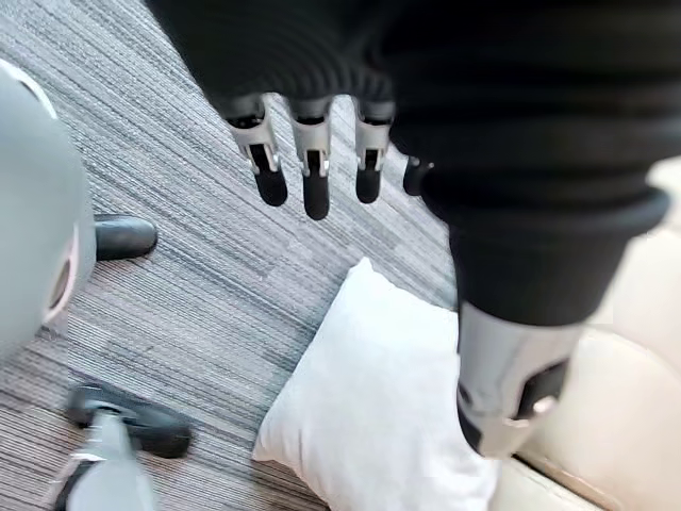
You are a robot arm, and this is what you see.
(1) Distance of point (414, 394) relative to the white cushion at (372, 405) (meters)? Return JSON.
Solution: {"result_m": 0.061}
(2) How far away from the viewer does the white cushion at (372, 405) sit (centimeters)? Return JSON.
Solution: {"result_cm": 45.1}
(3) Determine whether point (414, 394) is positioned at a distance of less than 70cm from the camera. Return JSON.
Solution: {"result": true}
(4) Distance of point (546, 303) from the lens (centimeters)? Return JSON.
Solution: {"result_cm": 6.1}
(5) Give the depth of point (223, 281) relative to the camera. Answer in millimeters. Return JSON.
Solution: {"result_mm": 554}
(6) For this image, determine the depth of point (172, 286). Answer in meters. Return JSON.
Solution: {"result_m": 0.521}
